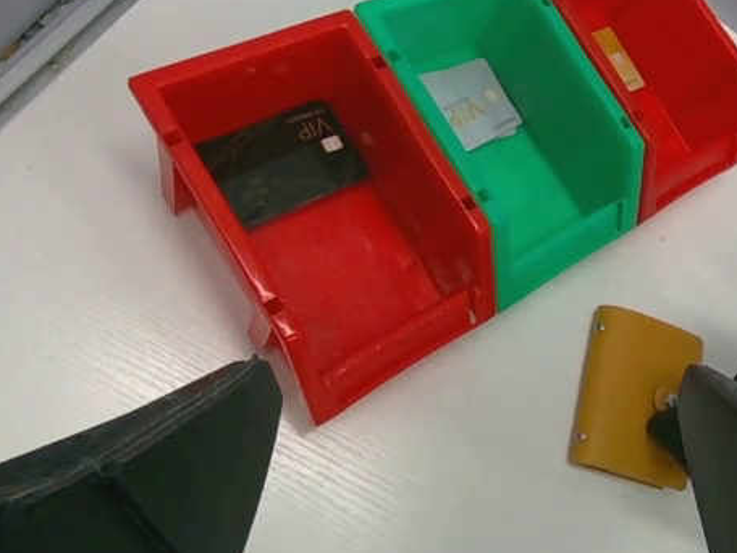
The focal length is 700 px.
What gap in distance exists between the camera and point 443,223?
38.1cm

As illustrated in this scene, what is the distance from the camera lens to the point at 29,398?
1.195ft

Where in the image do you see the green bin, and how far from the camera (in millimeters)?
(563,181), 465 millimeters

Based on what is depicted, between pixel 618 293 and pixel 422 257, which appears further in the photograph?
pixel 618 293

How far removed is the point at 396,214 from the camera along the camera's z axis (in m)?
0.426

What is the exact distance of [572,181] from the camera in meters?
0.458

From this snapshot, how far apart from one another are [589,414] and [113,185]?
0.978 ft

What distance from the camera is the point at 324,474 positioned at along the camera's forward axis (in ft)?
1.246

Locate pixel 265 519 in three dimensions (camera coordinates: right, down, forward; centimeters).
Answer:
(-5.1, 12.4, 36.7)

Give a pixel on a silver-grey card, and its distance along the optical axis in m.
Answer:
(474,101), 0.467 m

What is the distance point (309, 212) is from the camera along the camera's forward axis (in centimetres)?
42.0

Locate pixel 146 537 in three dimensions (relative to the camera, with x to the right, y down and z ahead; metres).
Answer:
(-0.030, 0.036, 0.103)

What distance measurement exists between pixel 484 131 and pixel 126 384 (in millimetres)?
261

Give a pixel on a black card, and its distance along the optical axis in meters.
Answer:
(285, 162), 0.420 meters

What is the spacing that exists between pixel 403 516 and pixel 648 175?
0.251m

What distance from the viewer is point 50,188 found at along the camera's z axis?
0.398m

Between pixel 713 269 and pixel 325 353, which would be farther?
pixel 713 269

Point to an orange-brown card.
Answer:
(616,57)

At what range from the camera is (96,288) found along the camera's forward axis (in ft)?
1.268

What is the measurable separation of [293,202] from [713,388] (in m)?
0.322

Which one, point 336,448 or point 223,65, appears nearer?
point 223,65
